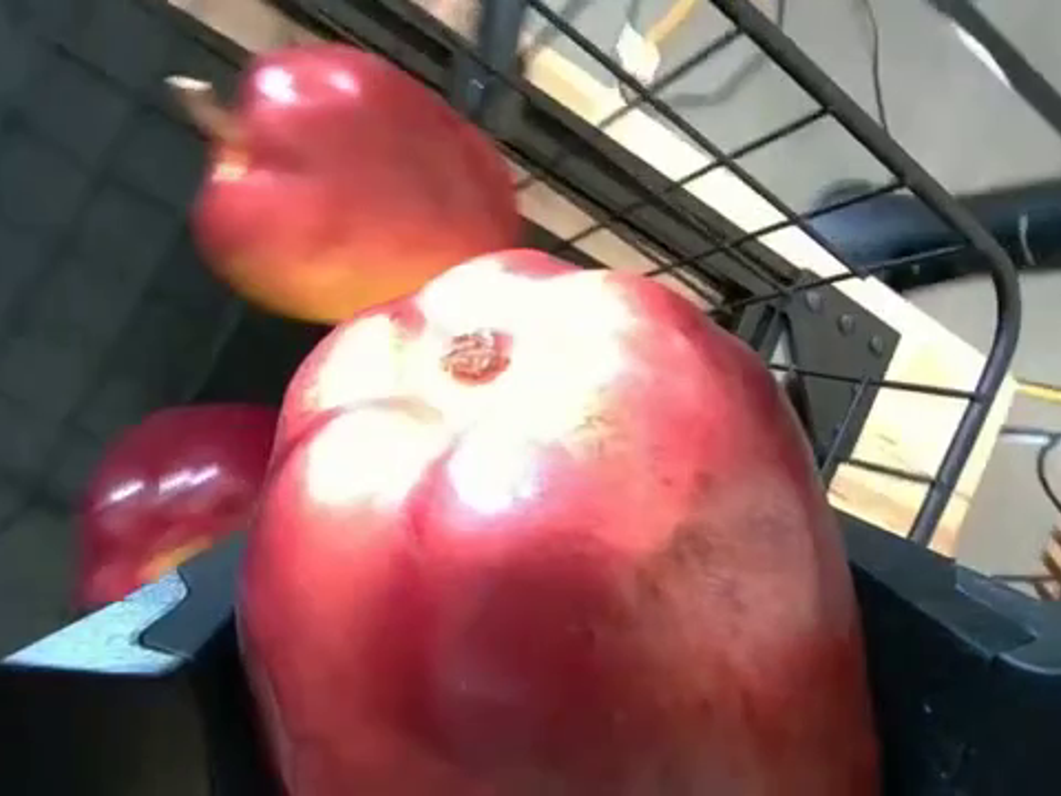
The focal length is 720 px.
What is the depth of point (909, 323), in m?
0.31
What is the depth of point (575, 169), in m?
0.25
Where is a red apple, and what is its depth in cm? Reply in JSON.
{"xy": [551, 611], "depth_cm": 5.5}
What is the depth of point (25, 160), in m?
0.21
